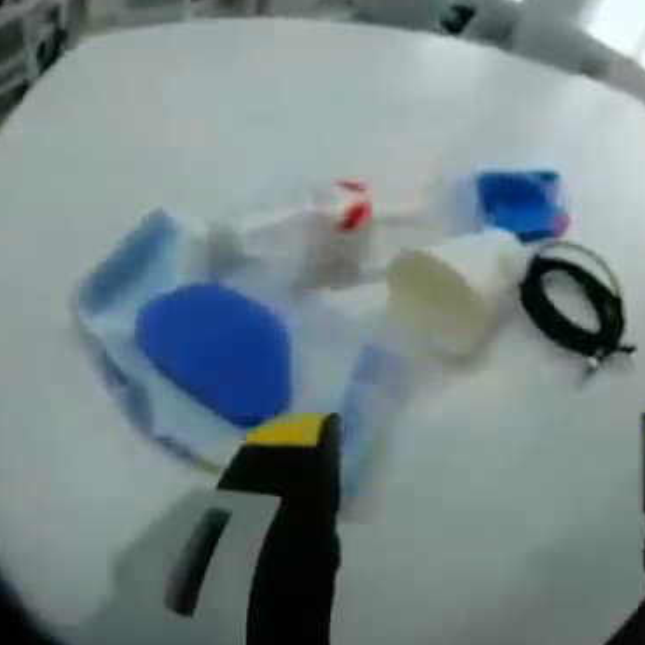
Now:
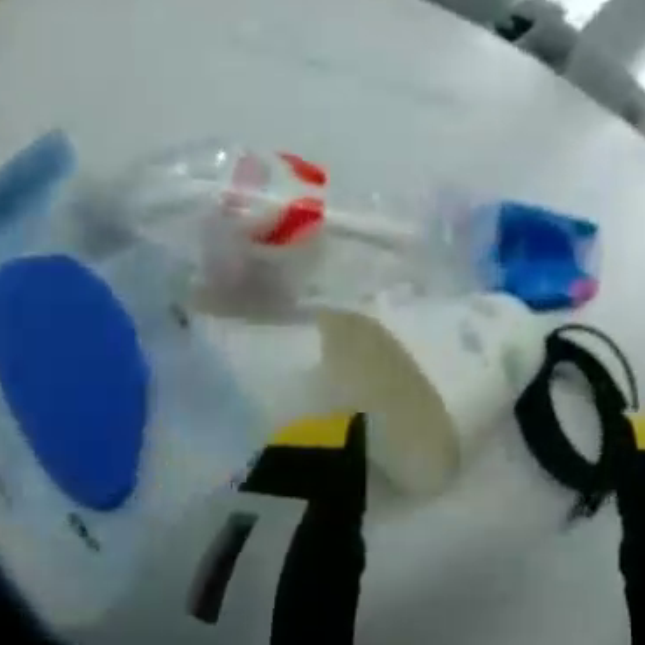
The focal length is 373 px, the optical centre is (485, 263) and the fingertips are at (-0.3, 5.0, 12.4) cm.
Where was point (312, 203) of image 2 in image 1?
[362, 204]
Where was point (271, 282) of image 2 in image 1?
[347, 259]
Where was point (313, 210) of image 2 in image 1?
[364, 207]
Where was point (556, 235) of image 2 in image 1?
[527, 186]
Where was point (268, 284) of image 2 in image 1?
[345, 260]
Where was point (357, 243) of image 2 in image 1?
[393, 220]
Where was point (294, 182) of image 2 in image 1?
[347, 194]
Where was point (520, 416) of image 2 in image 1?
[526, 307]
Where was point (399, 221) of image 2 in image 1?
[409, 203]
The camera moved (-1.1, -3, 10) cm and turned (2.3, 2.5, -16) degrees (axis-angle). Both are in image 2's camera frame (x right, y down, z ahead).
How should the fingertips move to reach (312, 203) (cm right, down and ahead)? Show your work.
Match in image 1: (362, 204)
Lens distortion: too large to triangulate
Depth ≈ 13.2 cm
Right of the camera ≈ -6.7 cm
Down from the camera ≈ -2.3 cm
Offset = (right, down, depth) - fingertips = (-6.7, -2.3, 13.2) - (-0.3, 5.0, 12.4) = (-6.4, -7.3, 0.8) cm
Would closing now pinch that exact spot? no
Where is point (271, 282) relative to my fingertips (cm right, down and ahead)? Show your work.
Match in image 1: (347, 259)
Lens distortion: too large to triangulate
Depth ≈ 13.8 cm
Right of the camera ≈ -9.0 cm
Down from the camera ≈ 0.8 cm
Offset = (right, down, depth) - fingertips = (-9.0, 0.8, 13.8) - (-0.3, 5.0, 12.4) = (-8.7, -4.2, 1.4) cm
Would closing now pinch that exact spot? no
